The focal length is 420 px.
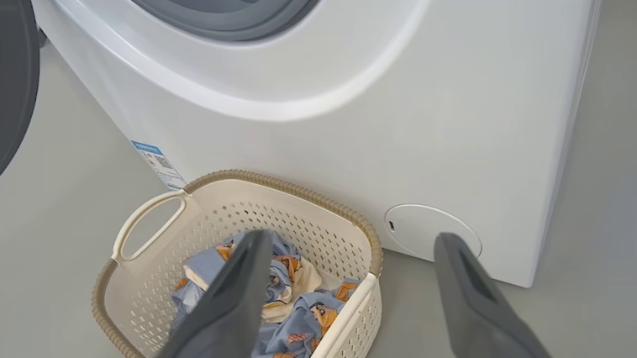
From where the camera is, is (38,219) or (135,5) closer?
(135,5)

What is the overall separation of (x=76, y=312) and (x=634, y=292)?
729mm

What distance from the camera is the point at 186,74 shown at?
1.577ft

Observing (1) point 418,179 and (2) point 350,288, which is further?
(2) point 350,288

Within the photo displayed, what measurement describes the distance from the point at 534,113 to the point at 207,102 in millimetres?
338

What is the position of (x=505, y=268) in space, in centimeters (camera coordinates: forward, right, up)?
(43.8, 20.0, -9.5)

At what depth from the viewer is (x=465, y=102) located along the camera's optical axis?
1.015ft

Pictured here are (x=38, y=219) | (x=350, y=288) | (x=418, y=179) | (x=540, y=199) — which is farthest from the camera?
(x=38, y=219)

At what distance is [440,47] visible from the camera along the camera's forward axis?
0.937 feet

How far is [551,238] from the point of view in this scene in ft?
1.660

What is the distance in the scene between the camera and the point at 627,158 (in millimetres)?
552

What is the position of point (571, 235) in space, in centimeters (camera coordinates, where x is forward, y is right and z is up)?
(50.2, 31.2, -7.0)

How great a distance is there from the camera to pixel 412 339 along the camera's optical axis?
47.5cm

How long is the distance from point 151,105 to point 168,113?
1.04 inches

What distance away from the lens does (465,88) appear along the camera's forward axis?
0.987 ft

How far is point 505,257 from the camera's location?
42.5 cm

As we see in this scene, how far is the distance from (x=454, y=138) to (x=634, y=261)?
0.305m

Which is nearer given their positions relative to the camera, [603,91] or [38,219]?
[603,91]

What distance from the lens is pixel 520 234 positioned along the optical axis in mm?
390

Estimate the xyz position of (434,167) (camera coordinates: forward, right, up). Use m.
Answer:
(0.377, 0.106, 0.010)

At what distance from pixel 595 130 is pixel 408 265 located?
0.350 m

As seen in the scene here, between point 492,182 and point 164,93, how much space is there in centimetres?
37.8

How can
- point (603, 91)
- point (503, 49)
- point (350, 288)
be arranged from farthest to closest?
point (603, 91)
point (350, 288)
point (503, 49)
